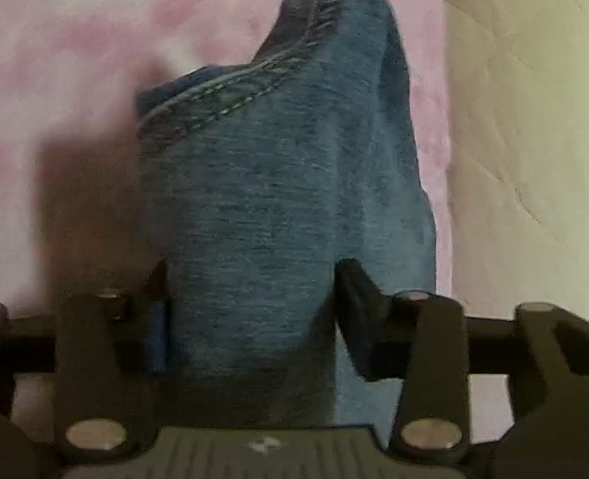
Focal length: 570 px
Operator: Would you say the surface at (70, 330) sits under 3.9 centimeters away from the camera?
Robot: Nope
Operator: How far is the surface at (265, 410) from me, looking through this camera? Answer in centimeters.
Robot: Close to 12.9 centimeters.
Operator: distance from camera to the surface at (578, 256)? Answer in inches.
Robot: 30.6 inches from the camera.
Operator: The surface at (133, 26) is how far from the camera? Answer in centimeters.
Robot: Close to 17.1 centimeters.
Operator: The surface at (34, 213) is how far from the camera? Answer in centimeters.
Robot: It's 13.5 centimeters away.
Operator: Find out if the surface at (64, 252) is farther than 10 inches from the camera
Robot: Nope
